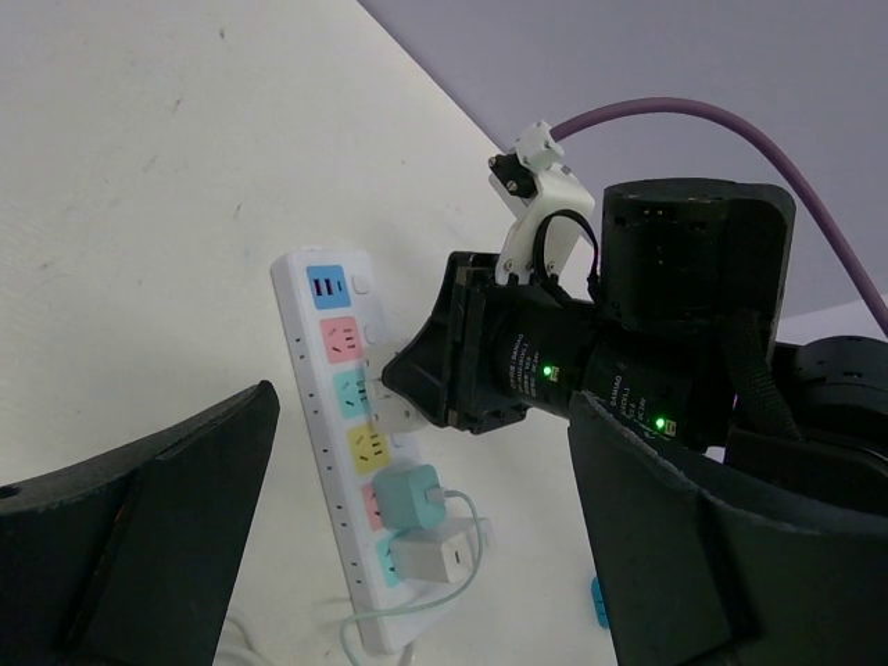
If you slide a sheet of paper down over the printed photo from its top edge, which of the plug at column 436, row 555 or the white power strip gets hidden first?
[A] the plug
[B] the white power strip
[B] the white power strip
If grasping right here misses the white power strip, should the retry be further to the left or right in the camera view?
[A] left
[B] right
[A] left
